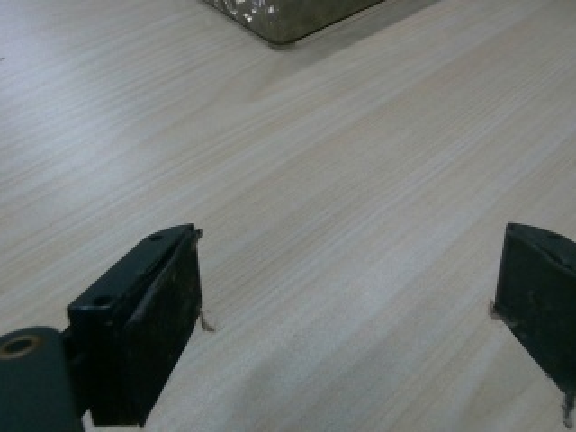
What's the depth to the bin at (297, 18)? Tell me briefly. I'd say 24.3 cm.
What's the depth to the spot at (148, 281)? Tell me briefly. I'd say 7.6 cm.
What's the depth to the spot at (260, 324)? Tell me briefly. I'd say 13.8 cm.
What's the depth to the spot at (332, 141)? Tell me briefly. I'd say 19.6 cm.
